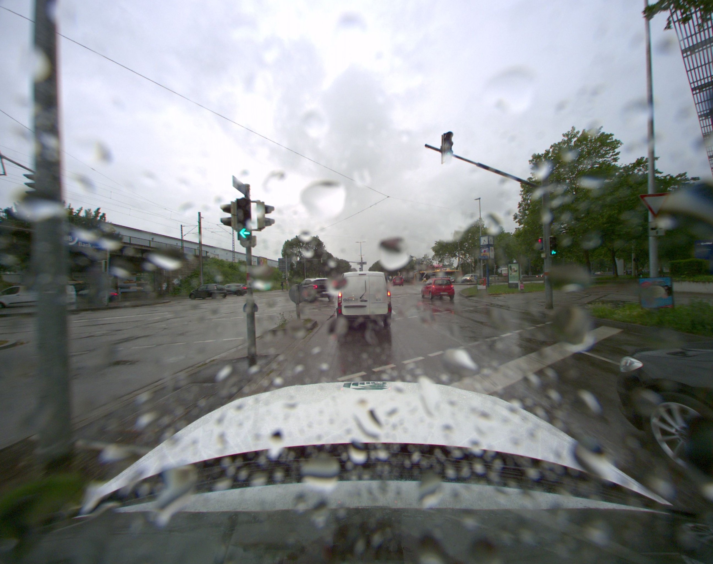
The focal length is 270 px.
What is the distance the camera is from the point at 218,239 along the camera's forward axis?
5365mm

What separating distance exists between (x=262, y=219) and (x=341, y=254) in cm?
289

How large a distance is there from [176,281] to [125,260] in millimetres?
6241

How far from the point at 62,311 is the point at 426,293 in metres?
19.0

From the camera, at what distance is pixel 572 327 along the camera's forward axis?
7529 mm

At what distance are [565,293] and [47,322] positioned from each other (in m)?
21.5

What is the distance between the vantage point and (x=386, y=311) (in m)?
7.99

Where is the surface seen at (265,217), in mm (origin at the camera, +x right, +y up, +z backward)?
(-1992, 1283, -5519)

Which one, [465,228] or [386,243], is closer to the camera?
[386,243]

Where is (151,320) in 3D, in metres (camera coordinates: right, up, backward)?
(-9.35, -1.76, -11.91)

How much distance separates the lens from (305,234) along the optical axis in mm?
67824

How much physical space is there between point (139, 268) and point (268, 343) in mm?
39540

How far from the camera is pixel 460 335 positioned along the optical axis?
6.95 meters

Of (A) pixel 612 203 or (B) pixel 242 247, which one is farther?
(A) pixel 612 203

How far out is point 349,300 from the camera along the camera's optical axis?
7.94m

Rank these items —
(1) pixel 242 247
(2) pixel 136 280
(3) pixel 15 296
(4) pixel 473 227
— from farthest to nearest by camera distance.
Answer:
(4) pixel 473 227
(2) pixel 136 280
(3) pixel 15 296
(1) pixel 242 247

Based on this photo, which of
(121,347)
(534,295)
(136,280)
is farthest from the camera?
(136,280)

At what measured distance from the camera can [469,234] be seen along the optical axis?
74.7 m

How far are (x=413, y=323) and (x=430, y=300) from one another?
9.42 meters

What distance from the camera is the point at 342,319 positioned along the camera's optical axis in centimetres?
788

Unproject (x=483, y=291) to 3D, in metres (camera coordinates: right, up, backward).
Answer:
(9.61, -0.84, -21.05)

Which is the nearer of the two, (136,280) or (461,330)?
(461,330)

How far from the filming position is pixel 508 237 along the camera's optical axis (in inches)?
3001
